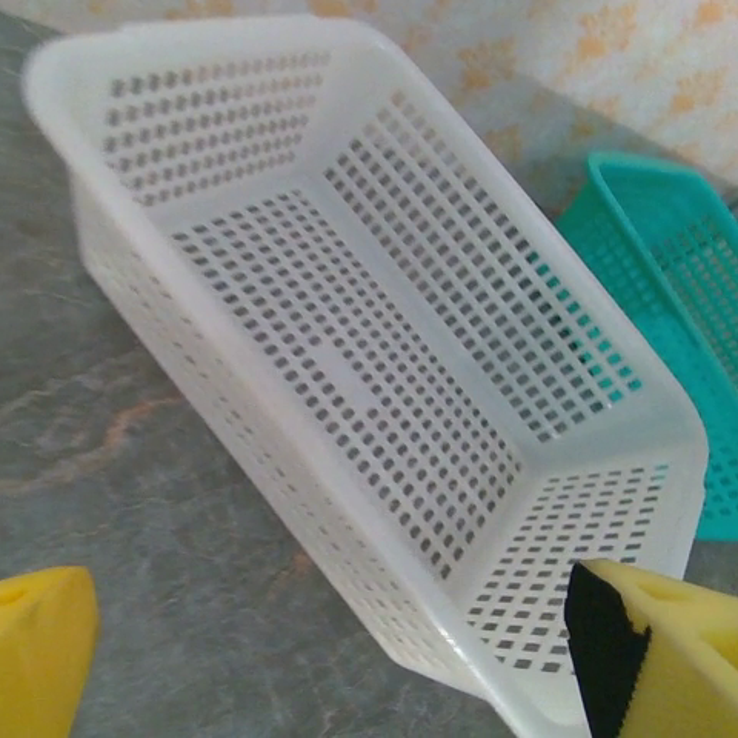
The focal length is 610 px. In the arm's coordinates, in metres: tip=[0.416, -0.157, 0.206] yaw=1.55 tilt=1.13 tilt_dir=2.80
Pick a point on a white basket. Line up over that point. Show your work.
White basket: pixel (440, 400)
Where the gripper would land: (58, 696)
Error right in the image ≈ 0.201 m
Error up in the image ≈ 0.183 m
Image right, in the arm's axes = (cos(yaw), sin(yaw)) = (cos(1.55), sin(1.55)) = (0.021, 1.000)
Image up, in the arm's axes = (-sin(yaw), cos(yaw)) = (-1.000, 0.021)
Move = error right × image right + error up × image up = 0.201 × (0.021, 1.000) + 0.183 × (-1.000, 0.021) = (-0.179, 0.205) m
Target = tip + move = (0.416, -0.157) + (-0.179, 0.205) = (0.237, 0.048) m
Length of the move = √((-0.179)² + 0.205²) = 0.272 m
Lined up already (within 0.02 m)? 0.272 ≥ 0.02, so no
